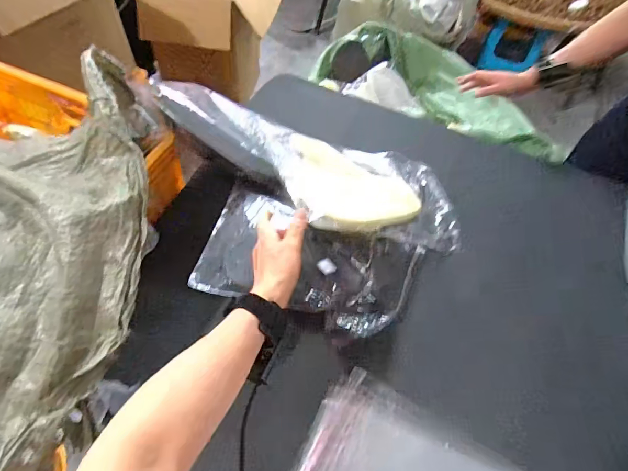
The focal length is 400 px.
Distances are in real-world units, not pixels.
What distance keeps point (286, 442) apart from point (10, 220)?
459mm

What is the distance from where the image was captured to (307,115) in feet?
3.44

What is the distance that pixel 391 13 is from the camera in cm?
198.3

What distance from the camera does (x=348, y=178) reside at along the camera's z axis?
2.260 ft

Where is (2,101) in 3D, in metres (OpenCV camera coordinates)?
(-0.635, -0.274, 0.812)

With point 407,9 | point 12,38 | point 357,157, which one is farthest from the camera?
point 407,9

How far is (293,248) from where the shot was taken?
17.39 inches

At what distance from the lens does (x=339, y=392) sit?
550 millimetres

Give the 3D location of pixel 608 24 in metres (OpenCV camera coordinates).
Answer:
(0.612, -0.437, 0.826)

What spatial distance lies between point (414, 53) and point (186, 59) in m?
1.03

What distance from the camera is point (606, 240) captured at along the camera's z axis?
789 millimetres

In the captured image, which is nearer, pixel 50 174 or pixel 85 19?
pixel 50 174

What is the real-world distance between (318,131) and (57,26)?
0.84 meters

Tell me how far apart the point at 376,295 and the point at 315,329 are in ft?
0.35

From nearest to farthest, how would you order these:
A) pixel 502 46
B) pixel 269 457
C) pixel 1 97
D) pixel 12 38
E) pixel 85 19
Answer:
pixel 269 457
pixel 1 97
pixel 12 38
pixel 85 19
pixel 502 46

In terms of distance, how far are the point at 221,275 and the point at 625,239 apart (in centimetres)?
76.0

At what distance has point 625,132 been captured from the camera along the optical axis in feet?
3.09

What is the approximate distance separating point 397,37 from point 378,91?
263 millimetres

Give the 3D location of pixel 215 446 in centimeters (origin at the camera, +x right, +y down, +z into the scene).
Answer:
(-12.2, 26.2, 49.4)

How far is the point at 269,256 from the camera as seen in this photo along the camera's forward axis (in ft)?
1.45

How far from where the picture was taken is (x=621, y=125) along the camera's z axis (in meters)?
0.94

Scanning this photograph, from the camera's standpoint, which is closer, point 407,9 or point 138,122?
point 138,122
